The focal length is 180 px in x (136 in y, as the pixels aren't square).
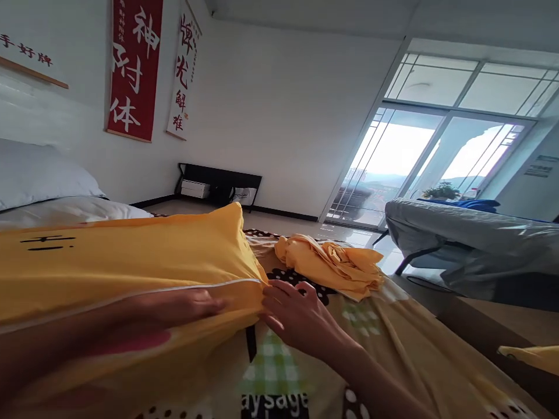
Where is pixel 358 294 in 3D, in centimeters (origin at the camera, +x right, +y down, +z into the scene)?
(24.0, 35.9, 64.1)

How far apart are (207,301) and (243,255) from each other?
0.16 m

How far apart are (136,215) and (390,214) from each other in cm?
189.5

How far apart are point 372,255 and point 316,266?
0.784 ft

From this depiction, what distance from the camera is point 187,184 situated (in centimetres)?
239.6

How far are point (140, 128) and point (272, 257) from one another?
1792 millimetres

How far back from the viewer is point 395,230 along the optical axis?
1824 mm

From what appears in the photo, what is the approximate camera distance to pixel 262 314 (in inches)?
11.29

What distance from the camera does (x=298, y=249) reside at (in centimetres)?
70.6

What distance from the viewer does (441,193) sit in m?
2.13

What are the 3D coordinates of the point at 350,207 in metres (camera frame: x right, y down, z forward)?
(1.161, -0.043, 3.451)

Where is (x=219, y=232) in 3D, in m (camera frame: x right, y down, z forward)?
(-0.141, 0.070, 0.400)

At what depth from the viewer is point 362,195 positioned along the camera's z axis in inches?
130.14

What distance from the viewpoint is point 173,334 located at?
0.654 ft

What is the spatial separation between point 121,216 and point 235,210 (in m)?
0.59

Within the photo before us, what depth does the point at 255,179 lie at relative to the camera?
249.9cm

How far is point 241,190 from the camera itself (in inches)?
97.92
